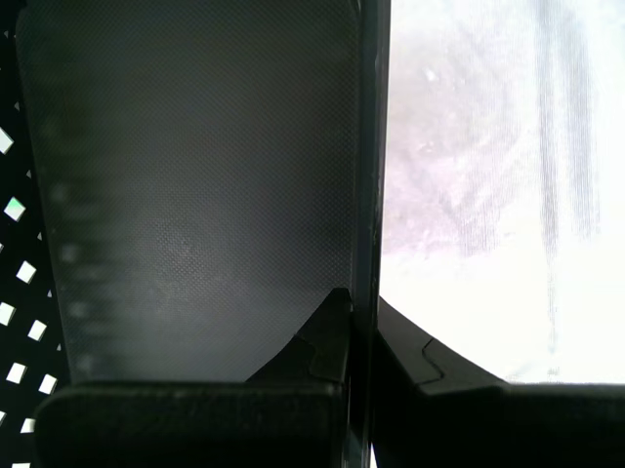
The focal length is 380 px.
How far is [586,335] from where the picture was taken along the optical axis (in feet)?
0.783

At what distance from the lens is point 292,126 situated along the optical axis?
0.472ft

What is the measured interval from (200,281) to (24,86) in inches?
4.33

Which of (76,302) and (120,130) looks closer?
(120,130)

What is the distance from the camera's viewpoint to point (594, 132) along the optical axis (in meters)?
0.235

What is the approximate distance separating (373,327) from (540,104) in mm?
232

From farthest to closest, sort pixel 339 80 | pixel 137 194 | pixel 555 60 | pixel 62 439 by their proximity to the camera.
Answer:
pixel 555 60 → pixel 137 194 → pixel 339 80 → pixel 62 439

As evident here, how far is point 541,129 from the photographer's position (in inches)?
9.50

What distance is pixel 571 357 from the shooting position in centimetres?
24.1

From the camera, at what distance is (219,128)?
5.85 inches

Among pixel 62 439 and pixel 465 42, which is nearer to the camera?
pixel 62 439

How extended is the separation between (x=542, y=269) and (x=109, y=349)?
0.835ft

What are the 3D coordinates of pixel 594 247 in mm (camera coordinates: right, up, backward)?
(173, -7, -236)

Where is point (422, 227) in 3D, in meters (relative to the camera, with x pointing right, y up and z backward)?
(0.070, 0.006, -0.257)

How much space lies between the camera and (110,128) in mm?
156

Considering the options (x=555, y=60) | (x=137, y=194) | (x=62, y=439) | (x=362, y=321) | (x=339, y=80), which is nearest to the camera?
(x=62, y=439)

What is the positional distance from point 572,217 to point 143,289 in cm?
25.3

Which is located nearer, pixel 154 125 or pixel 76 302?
pixel 154 125

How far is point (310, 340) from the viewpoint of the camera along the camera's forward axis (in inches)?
2.85

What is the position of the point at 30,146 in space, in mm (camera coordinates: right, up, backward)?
(-125, 39, -162)

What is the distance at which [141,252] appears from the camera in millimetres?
166

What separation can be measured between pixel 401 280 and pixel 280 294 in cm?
12.5

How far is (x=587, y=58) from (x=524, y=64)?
36 mm
